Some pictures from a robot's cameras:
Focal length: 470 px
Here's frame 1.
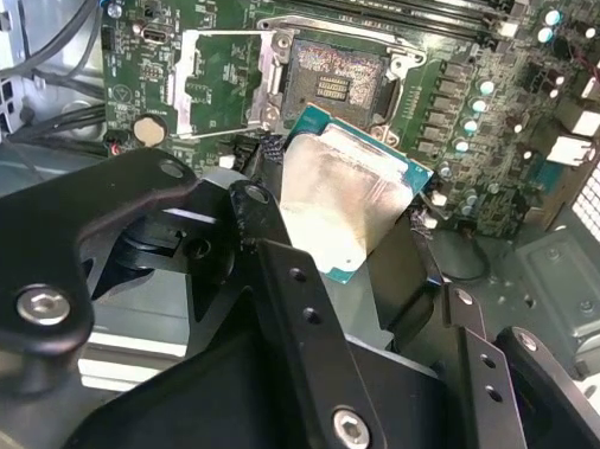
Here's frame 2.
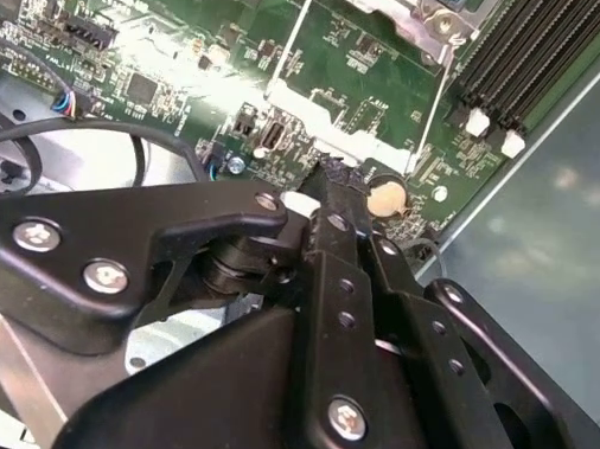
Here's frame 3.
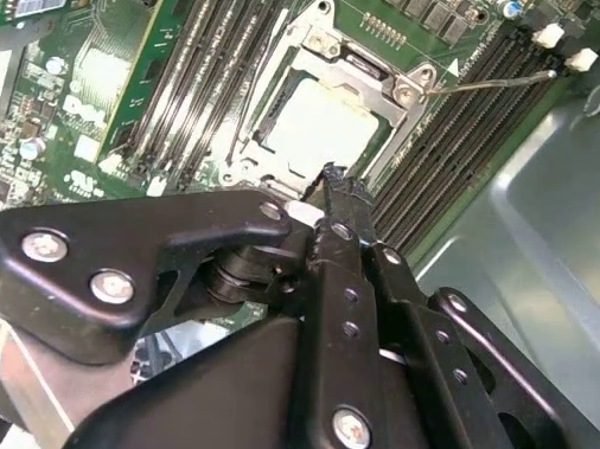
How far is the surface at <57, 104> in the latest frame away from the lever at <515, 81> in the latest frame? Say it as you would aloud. twenty-one centimetres
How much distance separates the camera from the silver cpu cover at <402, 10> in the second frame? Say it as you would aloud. eighteen centimetres
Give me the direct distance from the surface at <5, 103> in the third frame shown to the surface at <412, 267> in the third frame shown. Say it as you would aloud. twenty-two centimetres
